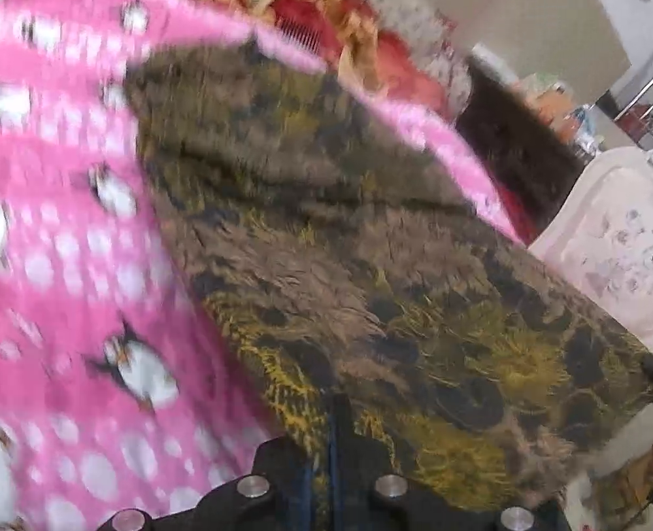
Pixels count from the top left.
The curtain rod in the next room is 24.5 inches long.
[request] Range to point (473, 62), in millimeters? Number only.
[reply] 1522
[request] What depth does the camera see the spot near (635, 255) at, in millimeters? Number only.
[reply] 715
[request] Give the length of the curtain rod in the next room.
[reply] 24.5 inches
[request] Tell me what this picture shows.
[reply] A dark patterned cloth with yellow designs lies spread over pink bedding, with a black gripper at the bottom edge and other household items in the background.
[request] What's the range from the camera to the pink penguin blanket near (0, 268), in millimeters? Number only.
[reply] 165
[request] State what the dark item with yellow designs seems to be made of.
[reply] It seems to be made of fabric.
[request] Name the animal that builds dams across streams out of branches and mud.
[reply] The beaver
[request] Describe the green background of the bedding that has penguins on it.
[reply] The background of the penguin bedding is pink, not green.
